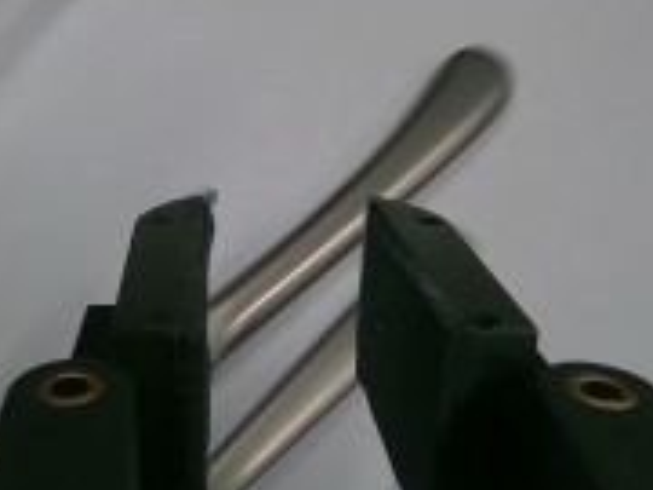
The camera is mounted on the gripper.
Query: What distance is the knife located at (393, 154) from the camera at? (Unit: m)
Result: 0.187 meters
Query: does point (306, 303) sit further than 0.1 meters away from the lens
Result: yes
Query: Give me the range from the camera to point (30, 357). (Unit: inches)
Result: 5.7 inches
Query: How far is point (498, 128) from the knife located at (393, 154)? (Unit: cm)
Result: 3.0 centimeters
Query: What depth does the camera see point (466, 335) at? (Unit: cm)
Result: 7.6 centimeters
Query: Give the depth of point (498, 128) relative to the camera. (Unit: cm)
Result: 19.9 centimeters
